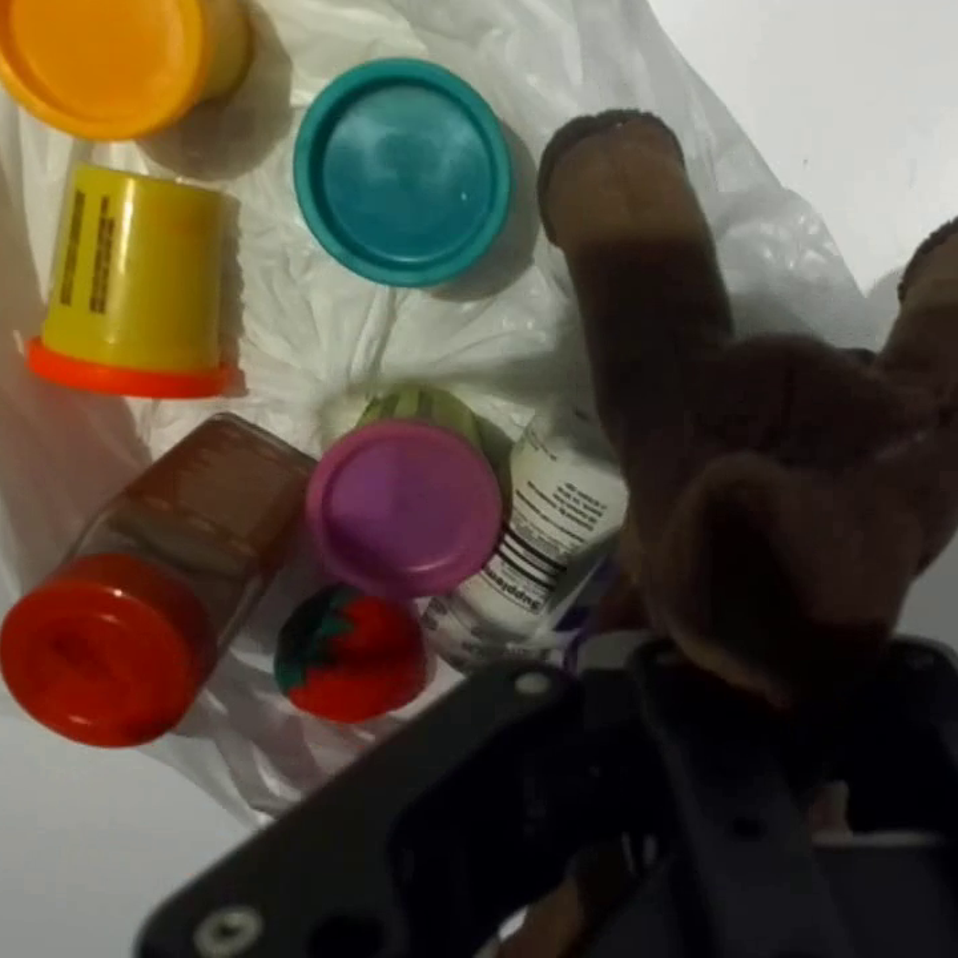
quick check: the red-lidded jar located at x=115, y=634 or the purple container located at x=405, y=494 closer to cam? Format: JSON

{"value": "red-lidded jar"}

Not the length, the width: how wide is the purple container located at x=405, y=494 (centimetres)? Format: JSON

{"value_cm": 5.1}

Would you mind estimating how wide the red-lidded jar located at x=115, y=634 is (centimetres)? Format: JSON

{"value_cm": 4.1}

